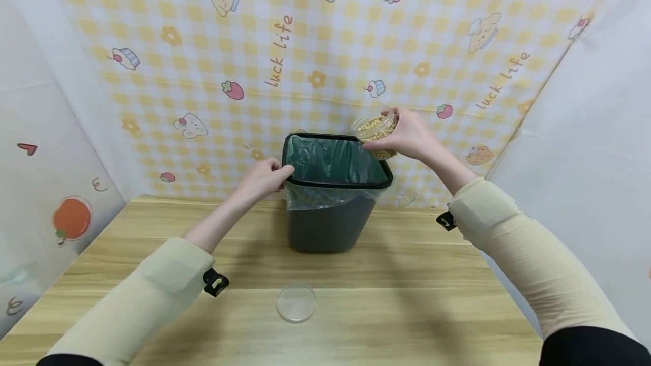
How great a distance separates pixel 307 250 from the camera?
59.2 centimetres

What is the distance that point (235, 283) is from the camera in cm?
51.2

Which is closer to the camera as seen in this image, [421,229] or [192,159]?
[192,159]

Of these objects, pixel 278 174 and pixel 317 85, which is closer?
pixel 278 174

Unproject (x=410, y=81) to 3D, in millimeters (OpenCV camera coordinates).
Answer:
(184, -256, 536)

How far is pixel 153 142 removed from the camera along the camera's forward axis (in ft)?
1.898

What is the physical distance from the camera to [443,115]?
603 mm

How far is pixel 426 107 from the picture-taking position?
22.66 inches

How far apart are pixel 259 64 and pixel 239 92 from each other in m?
0.081

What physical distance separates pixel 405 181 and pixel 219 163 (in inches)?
21.21

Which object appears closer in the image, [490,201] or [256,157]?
[490,201]

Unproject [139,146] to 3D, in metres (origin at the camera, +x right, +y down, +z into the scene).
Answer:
(-0.466, -0.099, 0.581)

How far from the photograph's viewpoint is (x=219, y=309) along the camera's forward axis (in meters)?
0.454

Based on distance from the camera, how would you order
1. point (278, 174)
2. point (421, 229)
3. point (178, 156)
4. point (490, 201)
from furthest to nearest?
1. point (421, 229)
2. point (178, 156)
3. point (278, 174)
4. point (490, 201)

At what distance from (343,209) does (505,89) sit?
49.1cm

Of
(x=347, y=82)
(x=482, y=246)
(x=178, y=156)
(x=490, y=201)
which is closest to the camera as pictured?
(x=490, y=201)

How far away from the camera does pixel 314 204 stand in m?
0.442

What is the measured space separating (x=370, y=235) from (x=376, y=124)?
359 mm

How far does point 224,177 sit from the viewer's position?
0.673 metres

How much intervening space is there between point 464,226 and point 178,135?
63.3 cm

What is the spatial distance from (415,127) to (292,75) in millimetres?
293

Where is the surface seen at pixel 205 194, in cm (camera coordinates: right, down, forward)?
(-36.9, 3.9, 70.7)

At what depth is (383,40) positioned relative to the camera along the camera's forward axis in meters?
0.477
